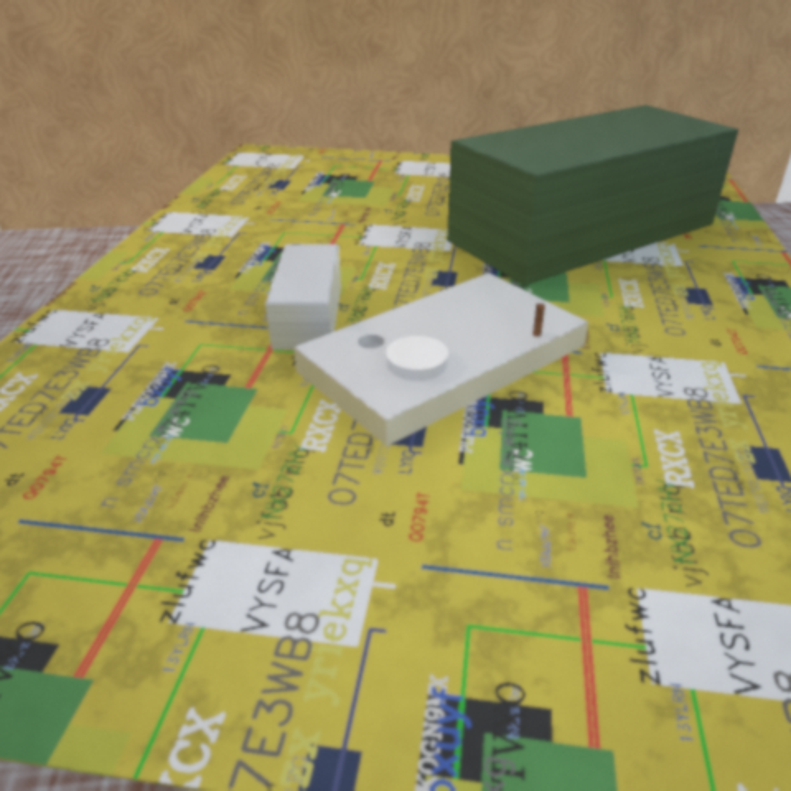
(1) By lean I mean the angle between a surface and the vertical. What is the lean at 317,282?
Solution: Roughly 90 deg
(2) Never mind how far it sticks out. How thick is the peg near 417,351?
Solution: Roughly 3 cm
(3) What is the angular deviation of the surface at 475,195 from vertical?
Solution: Roughly 0 deg
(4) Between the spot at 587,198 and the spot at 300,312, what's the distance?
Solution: Roughly 19 cm
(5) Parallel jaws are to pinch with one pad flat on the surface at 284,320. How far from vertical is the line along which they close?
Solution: Roughly 90 deg
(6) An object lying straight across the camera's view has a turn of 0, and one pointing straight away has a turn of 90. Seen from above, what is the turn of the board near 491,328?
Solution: Roughly 38 deg
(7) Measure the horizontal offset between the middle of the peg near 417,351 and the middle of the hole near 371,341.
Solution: Roughly 3 cm
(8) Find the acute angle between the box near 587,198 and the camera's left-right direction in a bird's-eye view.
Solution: Roughly 32 deg
